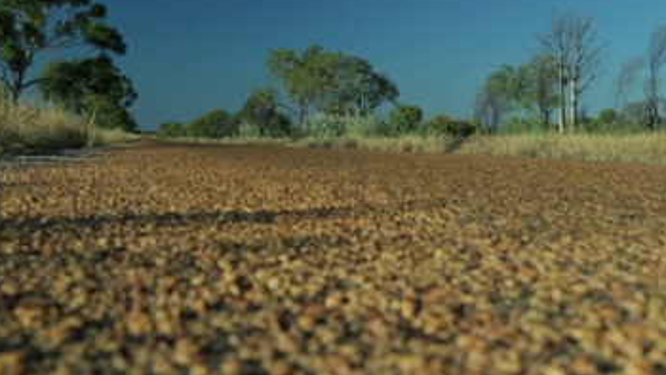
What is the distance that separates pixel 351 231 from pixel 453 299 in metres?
0.87

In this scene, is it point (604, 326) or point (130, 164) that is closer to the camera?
point (604, 326)

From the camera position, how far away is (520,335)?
1.02m

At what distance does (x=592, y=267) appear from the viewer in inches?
57.9

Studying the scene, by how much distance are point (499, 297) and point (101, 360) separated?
31.7 inches

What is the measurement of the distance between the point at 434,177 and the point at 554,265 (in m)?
3.08

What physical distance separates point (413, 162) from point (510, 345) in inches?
250

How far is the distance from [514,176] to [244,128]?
38865mm

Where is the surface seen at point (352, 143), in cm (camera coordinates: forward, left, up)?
(2152, -86, 171)

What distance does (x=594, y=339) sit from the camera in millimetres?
985

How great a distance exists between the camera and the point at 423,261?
1.61m

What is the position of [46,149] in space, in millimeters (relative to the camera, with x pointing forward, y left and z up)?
(9450, 4485, 628)

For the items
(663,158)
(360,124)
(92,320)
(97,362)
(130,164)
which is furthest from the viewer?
(360,124)

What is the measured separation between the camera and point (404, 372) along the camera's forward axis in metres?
0.91

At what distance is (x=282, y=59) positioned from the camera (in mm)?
46617

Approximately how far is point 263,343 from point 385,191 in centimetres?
244

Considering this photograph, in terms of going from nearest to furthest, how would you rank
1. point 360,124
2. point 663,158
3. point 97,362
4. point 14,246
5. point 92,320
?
point 97,362 → point 92,320 → point 14,246 → point 663,158 → point 360,124

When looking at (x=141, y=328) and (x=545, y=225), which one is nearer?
(x=141, y=328)

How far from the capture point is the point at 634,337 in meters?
0.98

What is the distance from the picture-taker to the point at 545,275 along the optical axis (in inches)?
55.7

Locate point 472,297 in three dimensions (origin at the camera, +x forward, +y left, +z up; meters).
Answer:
(1.26, -0.32, -0.25)

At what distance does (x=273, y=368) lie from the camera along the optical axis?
0.94 m

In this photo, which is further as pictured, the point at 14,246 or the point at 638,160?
the point at 638,160
